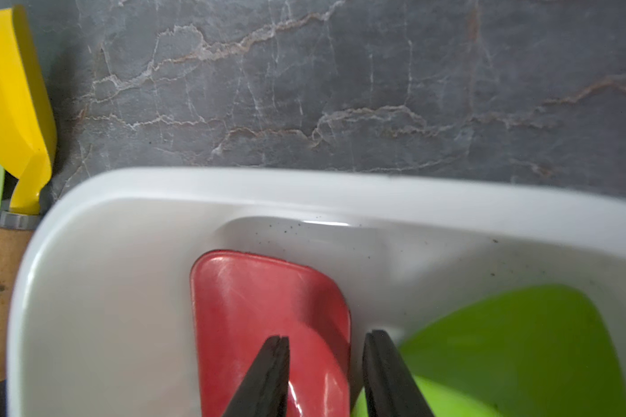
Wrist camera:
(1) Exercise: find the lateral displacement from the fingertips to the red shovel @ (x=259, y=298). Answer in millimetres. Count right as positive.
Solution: -25
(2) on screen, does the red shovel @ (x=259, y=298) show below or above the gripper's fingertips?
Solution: above
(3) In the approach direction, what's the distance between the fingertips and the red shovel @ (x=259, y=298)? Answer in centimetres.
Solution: 1.9
